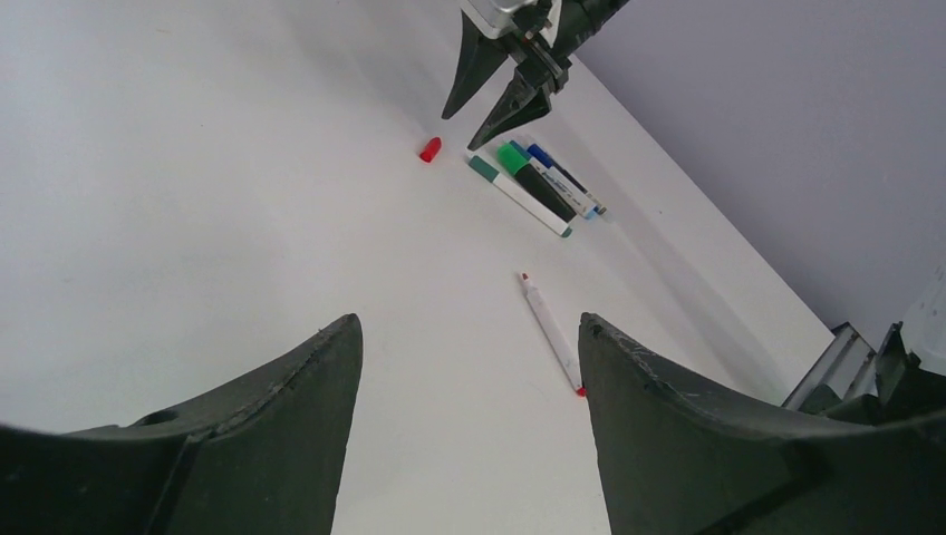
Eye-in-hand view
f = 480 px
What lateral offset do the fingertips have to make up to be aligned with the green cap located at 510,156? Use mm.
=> right by 39 millimetres
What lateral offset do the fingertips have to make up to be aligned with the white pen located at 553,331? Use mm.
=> right by 64 millimetres
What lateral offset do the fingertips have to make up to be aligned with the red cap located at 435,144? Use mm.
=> left by 35 millimetres
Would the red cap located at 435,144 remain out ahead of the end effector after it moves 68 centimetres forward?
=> no
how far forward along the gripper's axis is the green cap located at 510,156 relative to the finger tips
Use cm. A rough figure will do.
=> 32 centimetres
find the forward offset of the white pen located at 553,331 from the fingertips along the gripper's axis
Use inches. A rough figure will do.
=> 5 inches
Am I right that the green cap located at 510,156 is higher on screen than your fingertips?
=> yes
